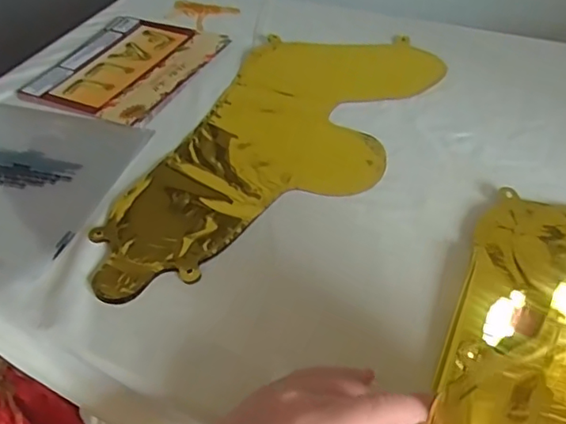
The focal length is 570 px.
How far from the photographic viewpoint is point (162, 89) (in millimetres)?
630

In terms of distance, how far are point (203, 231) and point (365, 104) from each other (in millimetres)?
232

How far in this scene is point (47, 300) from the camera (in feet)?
1.411

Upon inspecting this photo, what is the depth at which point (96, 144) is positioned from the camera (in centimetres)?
56.6

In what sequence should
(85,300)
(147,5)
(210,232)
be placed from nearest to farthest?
1. (85,300)
2. (210,232)
3. (147,5)

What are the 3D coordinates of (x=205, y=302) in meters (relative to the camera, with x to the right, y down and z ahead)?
(-0.058, 0.067, 0.423)

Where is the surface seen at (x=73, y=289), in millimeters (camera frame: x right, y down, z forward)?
(-161, 59, 436)

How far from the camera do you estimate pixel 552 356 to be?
0.255 metres

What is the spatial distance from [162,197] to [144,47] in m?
0.287

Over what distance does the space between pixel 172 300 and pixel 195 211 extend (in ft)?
0.298

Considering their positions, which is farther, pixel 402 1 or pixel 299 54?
pixel 402 1

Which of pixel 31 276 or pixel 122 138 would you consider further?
pixel 122 138

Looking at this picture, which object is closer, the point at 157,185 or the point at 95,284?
the point at 95,284

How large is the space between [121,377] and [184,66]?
0.397m

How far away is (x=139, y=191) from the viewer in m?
0.505

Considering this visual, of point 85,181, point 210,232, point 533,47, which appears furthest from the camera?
point 533,47

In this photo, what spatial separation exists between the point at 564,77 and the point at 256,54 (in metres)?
0.336

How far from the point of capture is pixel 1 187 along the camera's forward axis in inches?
20.90

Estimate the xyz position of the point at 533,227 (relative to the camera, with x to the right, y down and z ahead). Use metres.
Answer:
(0.200, 0.012, 0.454)

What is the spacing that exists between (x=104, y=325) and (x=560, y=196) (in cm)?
38.0

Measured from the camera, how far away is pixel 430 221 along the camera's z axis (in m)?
0.471

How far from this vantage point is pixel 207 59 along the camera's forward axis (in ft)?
2.218

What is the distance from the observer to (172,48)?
0.697 m
